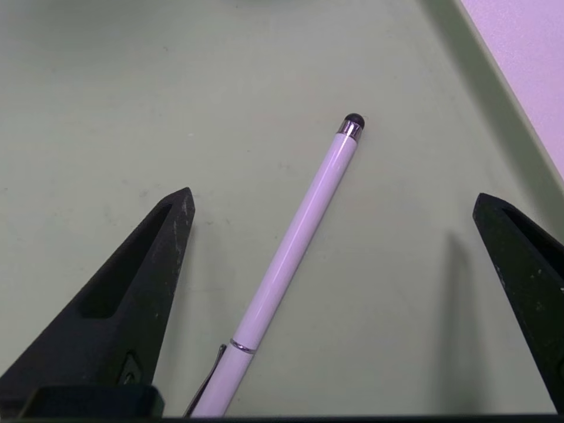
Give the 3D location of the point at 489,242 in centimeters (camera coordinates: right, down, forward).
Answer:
(6.2, 0.9, 10.8)

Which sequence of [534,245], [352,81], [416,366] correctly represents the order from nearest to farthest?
[534,245] < [416,366] < [352,81]

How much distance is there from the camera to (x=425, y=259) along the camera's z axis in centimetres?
13.5

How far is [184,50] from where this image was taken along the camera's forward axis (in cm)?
15.4

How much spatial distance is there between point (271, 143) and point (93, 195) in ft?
0.23

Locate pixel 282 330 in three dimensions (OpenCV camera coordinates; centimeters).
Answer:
(0.0, 4.2, 13.3)

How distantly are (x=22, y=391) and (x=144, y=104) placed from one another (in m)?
0.11

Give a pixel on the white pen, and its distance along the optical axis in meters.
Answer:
(296, 235), 0.132 meters

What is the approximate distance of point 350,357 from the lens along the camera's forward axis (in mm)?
130

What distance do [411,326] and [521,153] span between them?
7.9 cm

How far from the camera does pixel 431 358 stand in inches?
5.07

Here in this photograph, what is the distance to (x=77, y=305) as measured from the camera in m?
0.08

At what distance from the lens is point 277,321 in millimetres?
133

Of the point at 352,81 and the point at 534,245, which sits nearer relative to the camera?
the point at 534,245

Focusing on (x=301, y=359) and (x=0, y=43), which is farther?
(x=0, y=43)

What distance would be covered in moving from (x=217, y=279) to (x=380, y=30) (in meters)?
0.12

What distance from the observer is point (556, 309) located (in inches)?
3.05

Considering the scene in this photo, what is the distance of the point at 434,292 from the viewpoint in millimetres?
133
